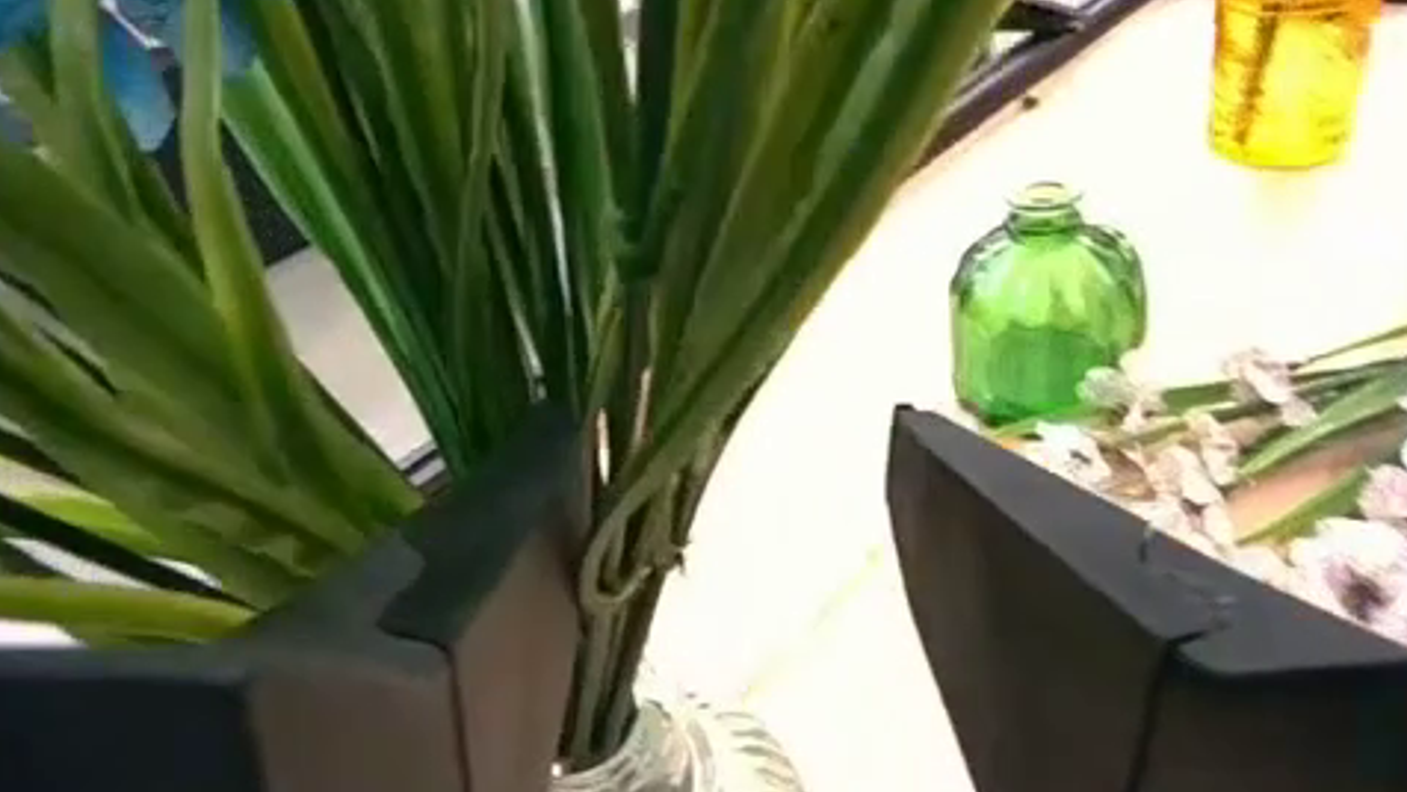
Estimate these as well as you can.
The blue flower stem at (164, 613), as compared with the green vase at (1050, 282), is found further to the left in the image.
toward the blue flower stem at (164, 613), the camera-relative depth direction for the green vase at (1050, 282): closer
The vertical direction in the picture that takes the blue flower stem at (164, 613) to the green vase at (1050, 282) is up.
